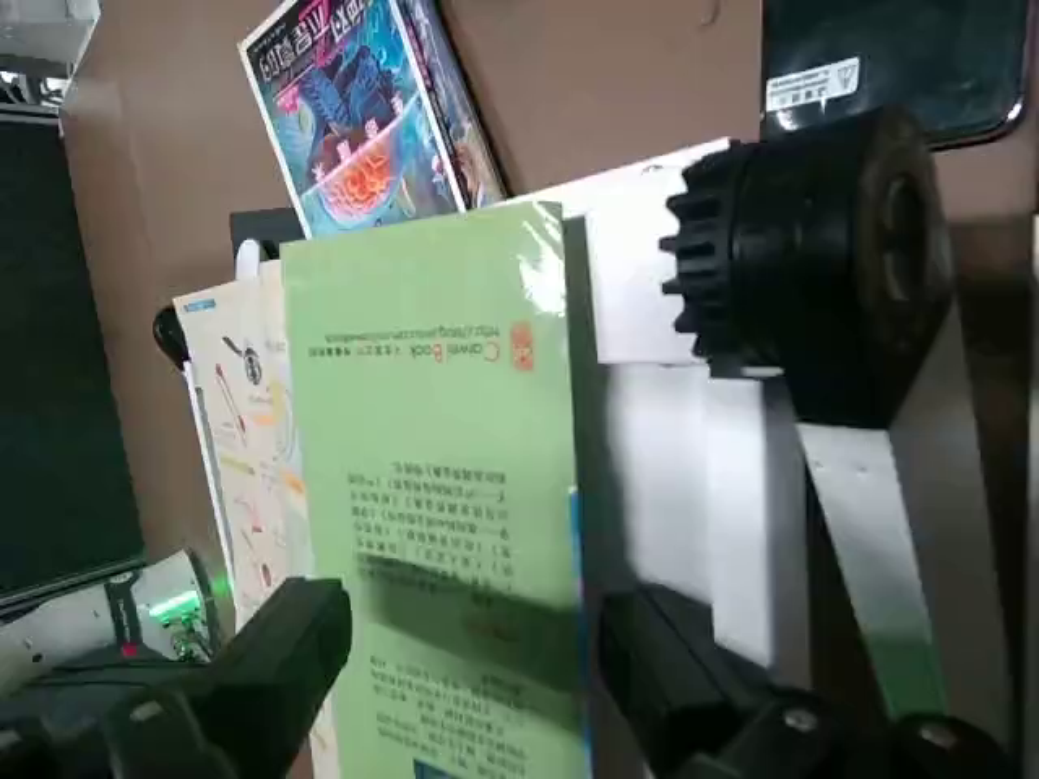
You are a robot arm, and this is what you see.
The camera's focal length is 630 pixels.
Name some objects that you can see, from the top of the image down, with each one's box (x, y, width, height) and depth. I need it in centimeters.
- colorful magazine: [240, 0, 224, 237], 40.9 cm
- black smartphone: [761, 0, 273, 148], 17.5 cm
- green book: [282, 203, 309, 576], 15.3 cm

